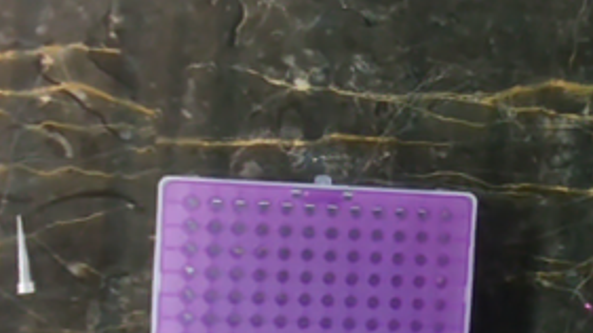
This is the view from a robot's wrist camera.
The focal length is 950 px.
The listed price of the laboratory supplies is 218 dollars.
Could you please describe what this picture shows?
A rack with a grid of round holes sits on a dark, marbled surface with golden veins, and a small tapered pipette tip lies off to the left.
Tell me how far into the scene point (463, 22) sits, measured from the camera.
About 41 centimetres
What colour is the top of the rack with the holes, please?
The top of the rack is purple.
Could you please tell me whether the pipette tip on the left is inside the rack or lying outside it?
The pipette tip is lying outside the rack.
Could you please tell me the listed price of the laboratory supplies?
The listed price is 218 dollars.
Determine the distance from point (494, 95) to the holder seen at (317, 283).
About 12 centimetres
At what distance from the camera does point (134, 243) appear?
About 41 centimetres
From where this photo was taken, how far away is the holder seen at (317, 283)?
About 37 centimetres
